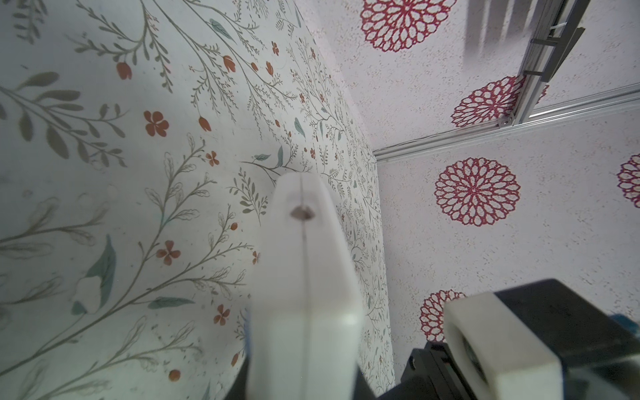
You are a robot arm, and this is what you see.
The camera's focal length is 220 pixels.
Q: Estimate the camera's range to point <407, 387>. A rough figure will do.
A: Roughly 13 cm from the viewpoint.
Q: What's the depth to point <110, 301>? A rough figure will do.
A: Around 12 cm.
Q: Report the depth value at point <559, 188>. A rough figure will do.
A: Its depth is about 59 cm.
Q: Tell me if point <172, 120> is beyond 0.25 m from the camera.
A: no
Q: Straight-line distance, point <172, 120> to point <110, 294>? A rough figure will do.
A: Straight line: 11 cm.
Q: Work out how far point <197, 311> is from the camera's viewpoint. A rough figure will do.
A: It's roughly 15 cm from the lens.
